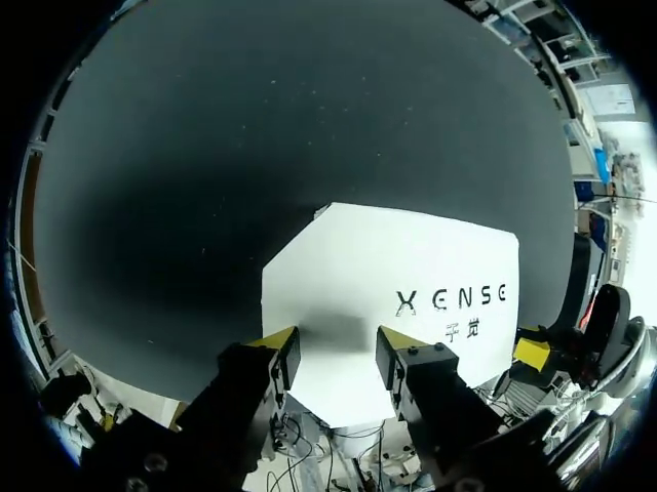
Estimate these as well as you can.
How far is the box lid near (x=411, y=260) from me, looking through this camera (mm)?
136 mm

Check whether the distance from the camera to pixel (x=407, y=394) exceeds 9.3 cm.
no

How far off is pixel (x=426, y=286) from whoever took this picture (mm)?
138 mm

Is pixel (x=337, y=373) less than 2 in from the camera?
no

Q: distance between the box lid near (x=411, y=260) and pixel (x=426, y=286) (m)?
0.022 m

